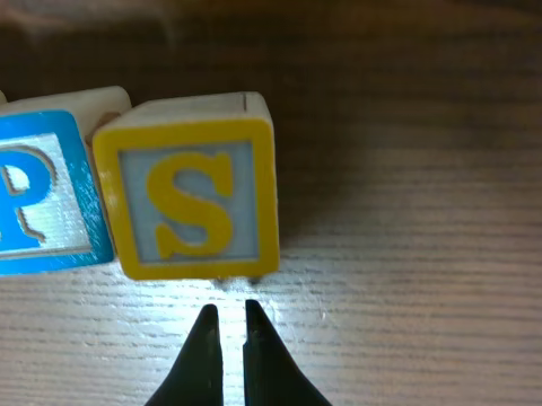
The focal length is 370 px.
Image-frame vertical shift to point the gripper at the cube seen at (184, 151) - Up
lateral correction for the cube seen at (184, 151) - Left 0.6 centimetres
